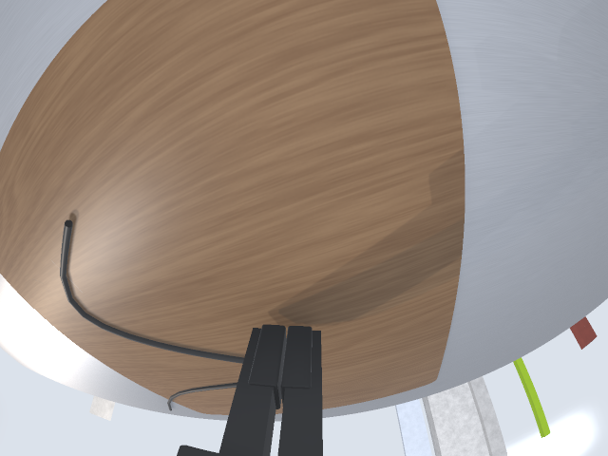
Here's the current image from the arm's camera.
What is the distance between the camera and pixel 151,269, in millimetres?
I'd say 89 mm.

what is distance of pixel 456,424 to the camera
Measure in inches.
Roughly 60 in.

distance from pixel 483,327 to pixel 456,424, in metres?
Somewhere around 2.54 m.

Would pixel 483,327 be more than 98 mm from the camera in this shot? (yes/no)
Yes

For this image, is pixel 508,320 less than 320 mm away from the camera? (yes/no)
Yes

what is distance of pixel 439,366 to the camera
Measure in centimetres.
Approximately 18 cm.

